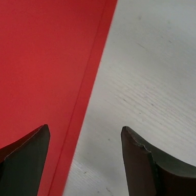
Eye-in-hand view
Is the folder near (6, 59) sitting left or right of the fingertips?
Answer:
That's left.
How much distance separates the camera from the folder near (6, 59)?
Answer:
It's about 226 millimetres away.
